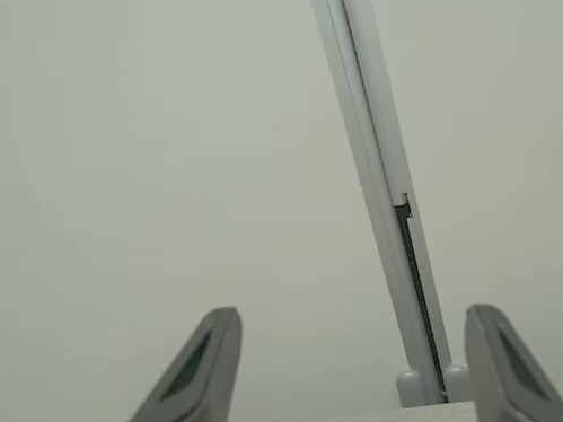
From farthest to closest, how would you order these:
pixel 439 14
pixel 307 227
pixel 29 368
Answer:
pixel 29 368, pixel 307 227, pixel 439 14

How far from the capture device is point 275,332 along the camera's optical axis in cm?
82.3

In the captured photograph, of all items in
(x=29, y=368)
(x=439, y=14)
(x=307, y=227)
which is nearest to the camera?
(x=439, y=14)

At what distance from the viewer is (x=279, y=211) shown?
0.772 metres

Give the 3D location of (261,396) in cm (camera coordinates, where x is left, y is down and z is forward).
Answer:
(3.1, 28.8, 86.2)

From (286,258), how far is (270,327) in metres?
0.114

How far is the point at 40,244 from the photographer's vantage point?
2.931ft

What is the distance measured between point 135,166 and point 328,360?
39.4cm

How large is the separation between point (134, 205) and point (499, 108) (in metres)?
0.520

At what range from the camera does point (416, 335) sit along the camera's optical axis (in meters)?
0.758

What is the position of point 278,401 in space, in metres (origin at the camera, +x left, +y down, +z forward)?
(0.005, 0.293, 0.855)

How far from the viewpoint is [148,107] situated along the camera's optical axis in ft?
2.571

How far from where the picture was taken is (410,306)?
750mm

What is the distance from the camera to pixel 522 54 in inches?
24.65

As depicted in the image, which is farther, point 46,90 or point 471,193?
point 46,90

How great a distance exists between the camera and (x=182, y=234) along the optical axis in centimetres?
82.3

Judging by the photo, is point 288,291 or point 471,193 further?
point 288,291

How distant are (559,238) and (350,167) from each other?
0.280m

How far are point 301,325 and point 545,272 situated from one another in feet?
1.132

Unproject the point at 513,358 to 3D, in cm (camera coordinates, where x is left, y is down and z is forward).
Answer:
(-3.7, 2.4, 8.5)

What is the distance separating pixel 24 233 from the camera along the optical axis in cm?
89.5

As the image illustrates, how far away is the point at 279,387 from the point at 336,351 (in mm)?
116

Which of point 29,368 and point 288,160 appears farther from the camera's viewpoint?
point 29,368
